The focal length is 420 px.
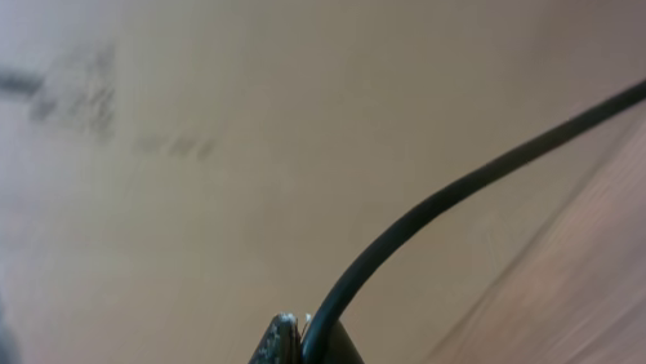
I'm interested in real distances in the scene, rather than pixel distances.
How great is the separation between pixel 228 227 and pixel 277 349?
0.462 meters

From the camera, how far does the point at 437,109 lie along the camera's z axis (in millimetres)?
472

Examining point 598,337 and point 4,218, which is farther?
point 598,337

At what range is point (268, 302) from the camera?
632 mm

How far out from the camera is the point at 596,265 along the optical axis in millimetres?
550

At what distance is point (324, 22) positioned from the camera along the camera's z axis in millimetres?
386

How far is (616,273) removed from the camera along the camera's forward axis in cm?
52.4

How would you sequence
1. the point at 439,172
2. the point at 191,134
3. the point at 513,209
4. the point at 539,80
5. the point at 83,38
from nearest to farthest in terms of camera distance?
the point at 83,38, the point at 191,134, the point at 539,80, the point at 439,172, the point at 513,209

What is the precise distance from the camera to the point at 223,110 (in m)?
0.423

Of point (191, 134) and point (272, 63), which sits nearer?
point (272, 63)

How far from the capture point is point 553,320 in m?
0.597

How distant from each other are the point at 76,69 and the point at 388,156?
13.21 inches

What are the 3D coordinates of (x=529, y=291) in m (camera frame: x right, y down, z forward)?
(0.317, 0.168, 0.643)

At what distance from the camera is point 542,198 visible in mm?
600

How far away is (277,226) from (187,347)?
0.292 metres

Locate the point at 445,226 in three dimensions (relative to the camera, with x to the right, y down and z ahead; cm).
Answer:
(17.6, 6.4, 60.2)

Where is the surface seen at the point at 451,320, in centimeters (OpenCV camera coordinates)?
(23.4, 25.2, 75.9)

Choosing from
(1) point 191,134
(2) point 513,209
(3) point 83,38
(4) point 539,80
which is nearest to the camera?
(3) point 83,38

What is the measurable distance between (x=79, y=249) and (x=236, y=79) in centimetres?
29.6

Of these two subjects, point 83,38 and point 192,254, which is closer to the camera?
point 83,38

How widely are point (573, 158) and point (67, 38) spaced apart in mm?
599

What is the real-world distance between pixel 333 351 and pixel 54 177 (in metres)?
0.464

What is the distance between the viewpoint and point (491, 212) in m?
0.601
